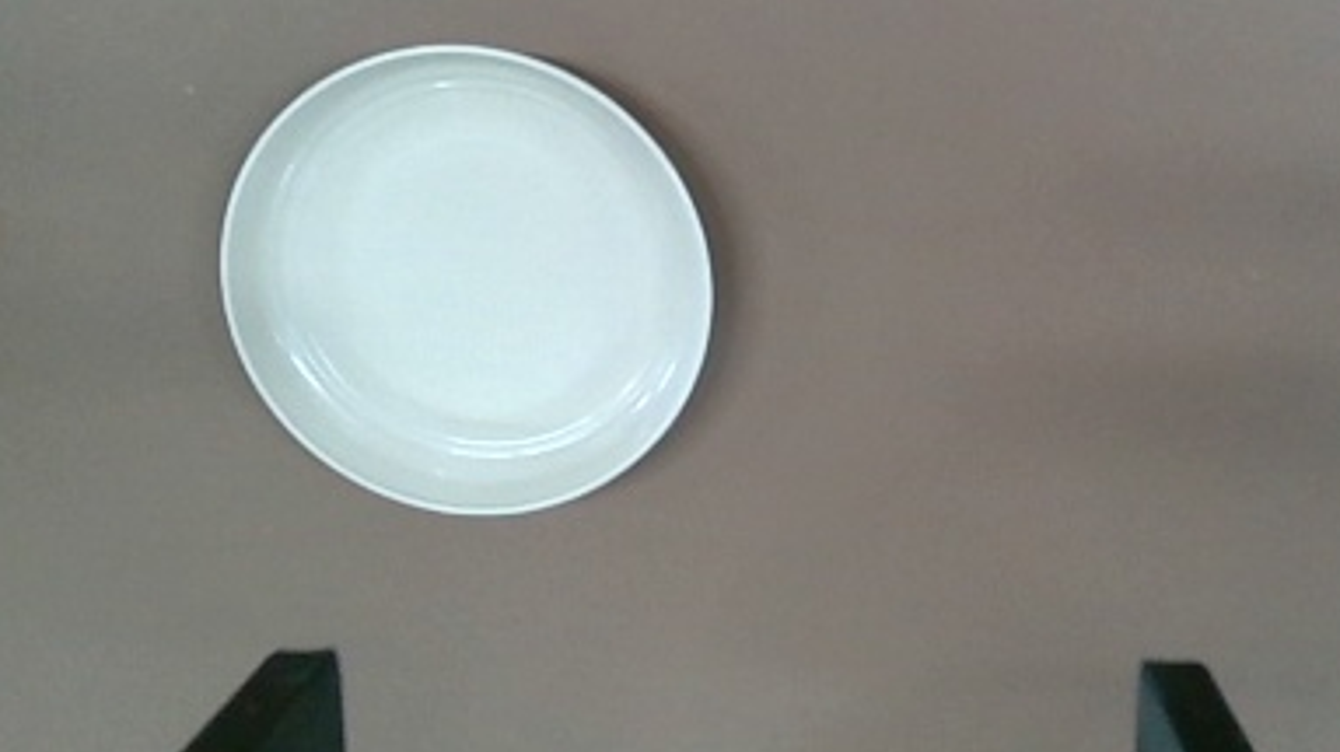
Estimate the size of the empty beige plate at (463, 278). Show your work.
True span ≈ 19.9 cm
Edge pixels: (222, 281), (711, 281)
Span in the image = 711 - 222 = 489 px
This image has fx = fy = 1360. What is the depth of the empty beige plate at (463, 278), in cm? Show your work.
Depth = focal length · true span / span in the image = 1360 · 19.9 / 489 = 55.3 cm
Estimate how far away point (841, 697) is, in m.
0.62
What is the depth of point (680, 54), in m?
0.55
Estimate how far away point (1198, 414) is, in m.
0.58
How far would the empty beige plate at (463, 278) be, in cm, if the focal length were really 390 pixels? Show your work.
Depth = focal length · true span / span in the image = 390 · 19.9 / 489 = 15.9 cm
